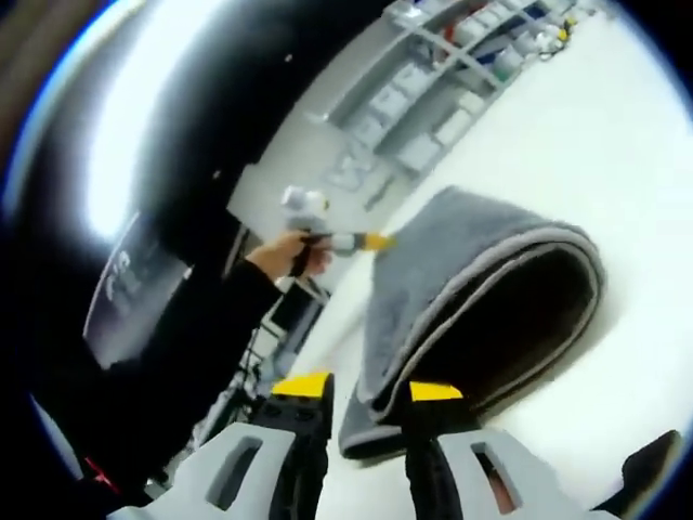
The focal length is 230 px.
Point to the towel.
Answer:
(455, 276)

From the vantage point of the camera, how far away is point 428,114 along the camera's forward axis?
2.201m

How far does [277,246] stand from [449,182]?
1.391ft

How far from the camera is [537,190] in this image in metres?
0.151

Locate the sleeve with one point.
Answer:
[199,326]

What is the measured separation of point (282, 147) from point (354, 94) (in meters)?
1.238

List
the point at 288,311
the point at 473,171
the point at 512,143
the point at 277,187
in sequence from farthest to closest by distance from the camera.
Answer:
the point at 288,311 → the point at 277,187 → the point at 473,171 → the point at 512,143

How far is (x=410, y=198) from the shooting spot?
0.977 meters

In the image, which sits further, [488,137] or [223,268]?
[223,268]

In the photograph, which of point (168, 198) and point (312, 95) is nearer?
point (168, 198)

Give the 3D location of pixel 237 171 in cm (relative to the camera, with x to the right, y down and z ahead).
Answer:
(-163.8, -132.1, 256.2)

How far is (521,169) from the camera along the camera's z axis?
0.652 feet

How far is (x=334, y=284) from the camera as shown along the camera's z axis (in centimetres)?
300.3

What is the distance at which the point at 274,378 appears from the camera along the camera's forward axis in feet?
7.137

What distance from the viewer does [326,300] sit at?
288.8cm

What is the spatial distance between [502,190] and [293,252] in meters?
0.325

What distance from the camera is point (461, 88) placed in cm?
196.1

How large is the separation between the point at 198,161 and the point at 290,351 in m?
2.268

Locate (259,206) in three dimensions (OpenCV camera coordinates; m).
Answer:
(-1.349, -0.857, 2.792)
